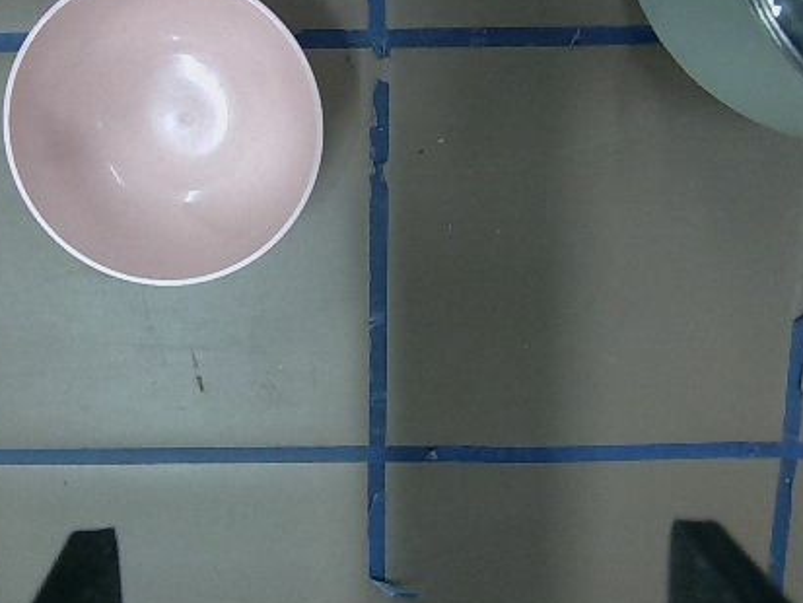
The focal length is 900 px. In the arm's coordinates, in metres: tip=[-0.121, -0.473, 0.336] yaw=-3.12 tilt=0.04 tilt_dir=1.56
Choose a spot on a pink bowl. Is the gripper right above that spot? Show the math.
Pink bowl: at (164, 111)
Spot straight below the gripper: (345, 236)
Error right in the picture ≈ -0.096 m
Error up in the picture ≈ 0.071 m
Picture right, in the arm's axes = (cos(yaw), sin(yaw)) = (cos(-3.12), sin(-3.12)) = (-1.000, -0.022)
Picture up, in the arm's axes = (-sin(yaw), cos(yaw)) = (0.022, -1.000)
Move = error right · picture right + error up · picture up = -0.096 · (-1.000, -0.022) + 0.071 · (0.022, -1.000) = (0.098, -0.069) m
Goal = tip + move = (-0.121, -0.473) + (0.098, -0.069) = (-0.023, -0.542) m
Distance to move = √(0.098² + (-0.069)²) = 0.120 m
Lined up (within 0.02 m)? 0.120 ≥ 0.02, so no
